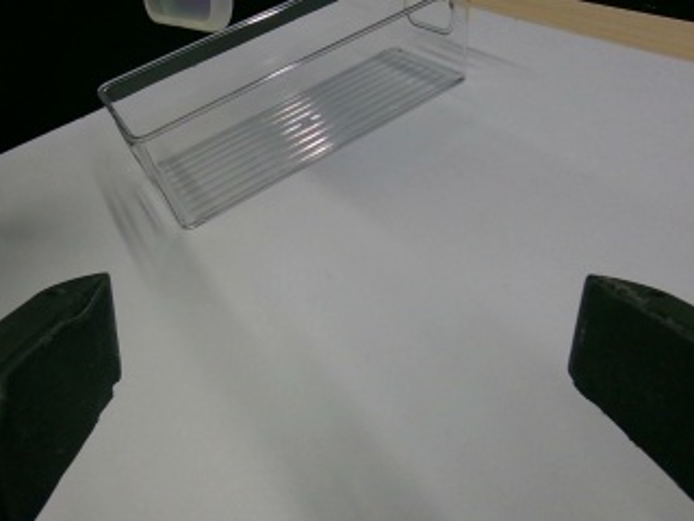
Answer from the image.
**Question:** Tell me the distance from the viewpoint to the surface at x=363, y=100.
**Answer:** Its depth is about 37.9 cm.

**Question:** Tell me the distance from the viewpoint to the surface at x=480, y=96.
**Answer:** Its depth is about 35.8 cm.

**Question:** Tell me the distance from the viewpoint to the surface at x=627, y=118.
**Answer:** Its depth is about 31.5 cm.

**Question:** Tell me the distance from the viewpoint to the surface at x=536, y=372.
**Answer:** Its depth is about 20.9 cm.

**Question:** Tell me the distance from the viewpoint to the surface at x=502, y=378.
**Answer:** Its depth is about 20.9 cm.

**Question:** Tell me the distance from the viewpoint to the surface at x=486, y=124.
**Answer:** Its depth is about 33.4 cm.

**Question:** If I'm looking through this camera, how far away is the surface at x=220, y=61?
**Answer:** I'd say 35.0 cm.

